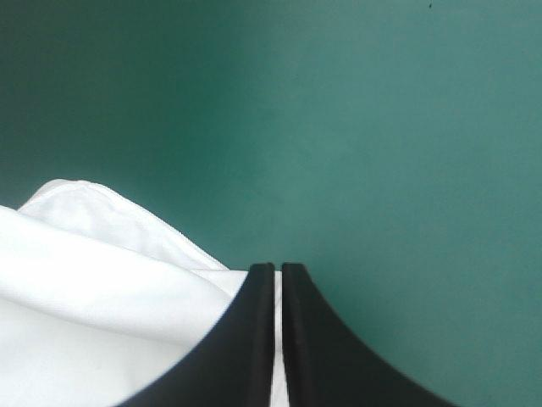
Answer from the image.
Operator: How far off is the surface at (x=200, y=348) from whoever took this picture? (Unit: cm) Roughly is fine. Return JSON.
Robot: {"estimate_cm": 8}
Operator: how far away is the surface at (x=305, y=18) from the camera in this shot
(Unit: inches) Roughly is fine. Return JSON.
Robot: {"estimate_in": 12}
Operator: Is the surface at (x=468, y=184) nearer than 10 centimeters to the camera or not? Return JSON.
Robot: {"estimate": false}
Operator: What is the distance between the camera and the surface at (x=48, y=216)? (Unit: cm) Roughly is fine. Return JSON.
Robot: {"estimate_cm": 30}
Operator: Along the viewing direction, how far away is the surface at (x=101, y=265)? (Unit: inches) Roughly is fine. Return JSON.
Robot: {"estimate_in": 11}
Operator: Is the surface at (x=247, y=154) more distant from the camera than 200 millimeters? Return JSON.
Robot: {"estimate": true}
